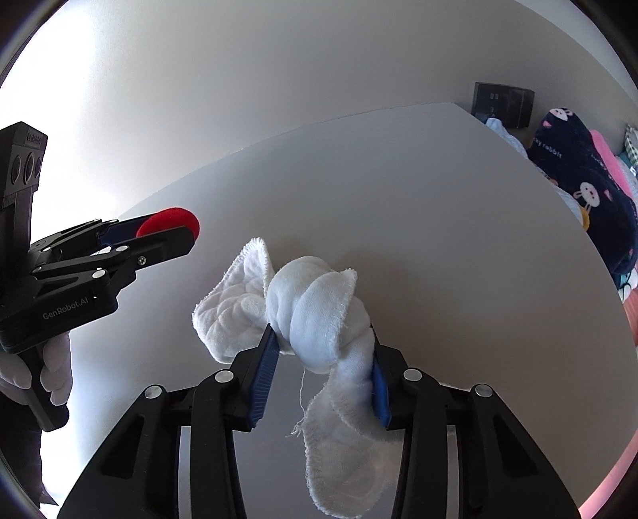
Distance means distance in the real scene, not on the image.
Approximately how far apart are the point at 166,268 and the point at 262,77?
224mm

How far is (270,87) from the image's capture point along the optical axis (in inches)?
8.51

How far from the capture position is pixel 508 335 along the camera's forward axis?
0.117 metres

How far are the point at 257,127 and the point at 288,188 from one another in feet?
0.379

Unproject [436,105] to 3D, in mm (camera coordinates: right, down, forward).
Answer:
(166, -230, 260)

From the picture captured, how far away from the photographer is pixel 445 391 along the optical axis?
69 millimetres

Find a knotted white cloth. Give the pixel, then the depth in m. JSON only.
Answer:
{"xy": [319, 315], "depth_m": 0.095}

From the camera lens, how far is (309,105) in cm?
24.7

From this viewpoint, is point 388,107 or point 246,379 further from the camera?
point 388,107

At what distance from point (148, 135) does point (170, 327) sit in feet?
0.752

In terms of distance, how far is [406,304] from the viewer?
144 mm

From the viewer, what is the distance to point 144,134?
0.205m

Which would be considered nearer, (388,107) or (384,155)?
(384,155)

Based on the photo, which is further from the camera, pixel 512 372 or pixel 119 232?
pixel 119 232

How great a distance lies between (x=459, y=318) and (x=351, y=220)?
0.347ft

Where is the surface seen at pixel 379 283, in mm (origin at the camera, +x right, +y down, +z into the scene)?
(39, 10, 154)

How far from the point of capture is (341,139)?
9.55 inches

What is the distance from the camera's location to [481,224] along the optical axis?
160mm
